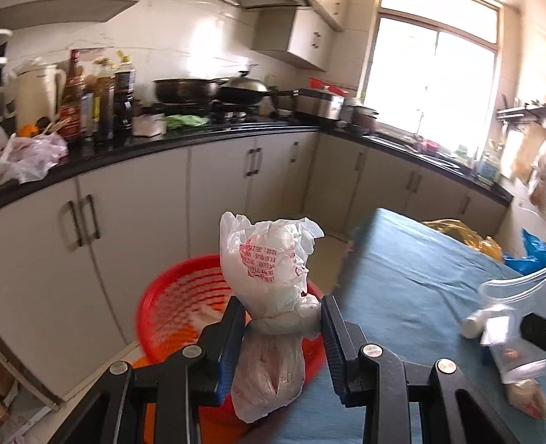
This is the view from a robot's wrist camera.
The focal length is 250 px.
How far into the scene is the knotted white plastic bag at (270, 268), counting from the camera? [cm] Format: JSON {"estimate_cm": 10.0}
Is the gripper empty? No, it isn't
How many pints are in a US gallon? Eight pints
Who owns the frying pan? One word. Unknown
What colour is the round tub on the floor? Red
